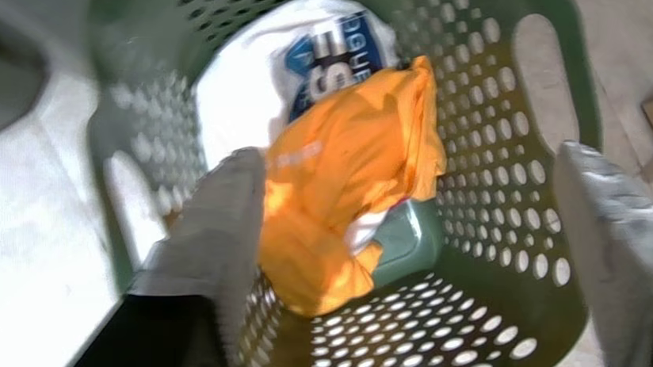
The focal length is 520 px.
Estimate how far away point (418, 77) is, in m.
0.527
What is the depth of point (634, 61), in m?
0.722
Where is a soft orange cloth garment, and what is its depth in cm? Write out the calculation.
Pixel: (357, 159)
Endpoints: (274, 287), (427, 58)
Span in the image = sqrt((427 - 274)^2 + (287 - 58)^2) = 275 px
Real span ≈ 28.5 cm
Depth = focal length * real span / span in the image = 520 * 28.5 / 275 = 53.9 cm
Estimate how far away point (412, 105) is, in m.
0.516
